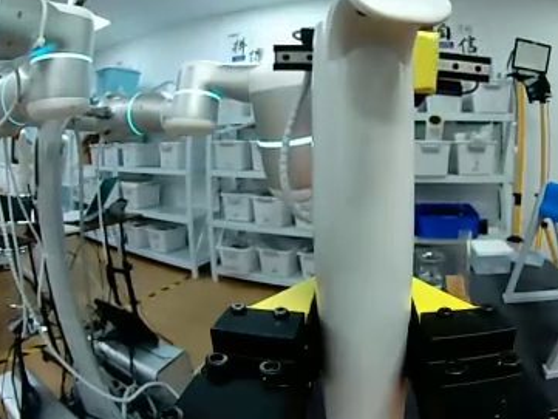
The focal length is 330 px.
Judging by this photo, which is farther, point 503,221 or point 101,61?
point 101,61

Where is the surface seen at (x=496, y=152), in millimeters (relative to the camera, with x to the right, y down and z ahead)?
(1655, -409, 2069)

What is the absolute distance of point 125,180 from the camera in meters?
3.547

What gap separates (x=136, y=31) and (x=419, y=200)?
12.968 ft

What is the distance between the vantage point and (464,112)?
186.2 cm

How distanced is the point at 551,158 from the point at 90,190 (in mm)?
5142

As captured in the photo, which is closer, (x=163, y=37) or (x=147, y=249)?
(x=147, y=249)

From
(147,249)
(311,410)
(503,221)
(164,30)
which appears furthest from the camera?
(164,30)

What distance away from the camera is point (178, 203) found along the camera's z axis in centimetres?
353.3

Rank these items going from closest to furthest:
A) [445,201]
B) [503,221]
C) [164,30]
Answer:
[503,221], [445,201], [164,30]

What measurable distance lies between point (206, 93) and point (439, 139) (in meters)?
1.595

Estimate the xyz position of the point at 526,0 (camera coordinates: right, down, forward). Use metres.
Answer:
(2.061, -1.805, 1.780)

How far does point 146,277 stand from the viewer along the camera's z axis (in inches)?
114.11

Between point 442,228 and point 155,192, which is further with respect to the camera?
point 155,192

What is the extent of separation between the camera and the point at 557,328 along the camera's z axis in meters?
0.401

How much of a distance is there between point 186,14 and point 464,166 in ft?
10.774

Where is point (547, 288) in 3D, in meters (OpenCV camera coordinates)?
(0.609, 0.219, 0.563)

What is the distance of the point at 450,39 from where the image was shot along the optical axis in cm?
217.0

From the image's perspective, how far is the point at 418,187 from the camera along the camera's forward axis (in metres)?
2.507

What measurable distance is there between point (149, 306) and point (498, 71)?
3353 mm

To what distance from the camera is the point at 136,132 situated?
2.834 feet

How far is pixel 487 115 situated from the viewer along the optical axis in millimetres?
1728

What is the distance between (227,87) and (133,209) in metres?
2.839
